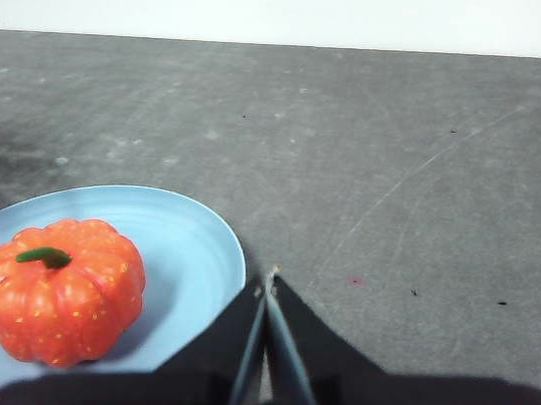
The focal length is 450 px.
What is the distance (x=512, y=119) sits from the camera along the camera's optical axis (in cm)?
49.7

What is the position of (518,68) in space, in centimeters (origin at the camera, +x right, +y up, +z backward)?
(34.9, 18.9, -63.8)

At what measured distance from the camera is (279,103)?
0.537 meters

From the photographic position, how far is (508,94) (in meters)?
0.555

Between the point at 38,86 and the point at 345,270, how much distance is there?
48.5cm

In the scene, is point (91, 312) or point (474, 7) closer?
point (91, 312)

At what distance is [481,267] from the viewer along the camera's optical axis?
30.6cm

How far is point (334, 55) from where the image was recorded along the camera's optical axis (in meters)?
0.690

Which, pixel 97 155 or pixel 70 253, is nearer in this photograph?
pixel 70 253

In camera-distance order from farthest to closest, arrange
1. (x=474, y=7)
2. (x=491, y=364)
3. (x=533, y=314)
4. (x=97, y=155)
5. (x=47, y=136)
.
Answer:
(x=474, y=7) > (x=47, y=136) > (x=97, y=155) > (x=533, y=314) > (x=491, y=364)

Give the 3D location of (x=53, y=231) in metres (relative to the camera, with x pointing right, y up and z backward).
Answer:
(-0.119, -0.016, -0.247)

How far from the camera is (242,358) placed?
0.084 metres

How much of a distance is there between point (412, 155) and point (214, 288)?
0.813 feet

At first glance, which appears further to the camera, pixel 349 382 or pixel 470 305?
pixel 470 305

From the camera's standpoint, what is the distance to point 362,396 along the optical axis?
0.054m

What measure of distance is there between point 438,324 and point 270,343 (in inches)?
7.39

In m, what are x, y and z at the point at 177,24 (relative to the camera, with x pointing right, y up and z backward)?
(-0.158, 0.302, -0.760)

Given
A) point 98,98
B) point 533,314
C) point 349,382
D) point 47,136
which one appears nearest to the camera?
point 349,382

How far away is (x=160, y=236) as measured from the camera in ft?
1.065

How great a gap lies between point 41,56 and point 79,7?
0.486ft

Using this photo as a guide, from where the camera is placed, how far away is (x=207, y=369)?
78 millimetres

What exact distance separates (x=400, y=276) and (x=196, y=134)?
267 millimetres

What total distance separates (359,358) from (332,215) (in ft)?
0.892
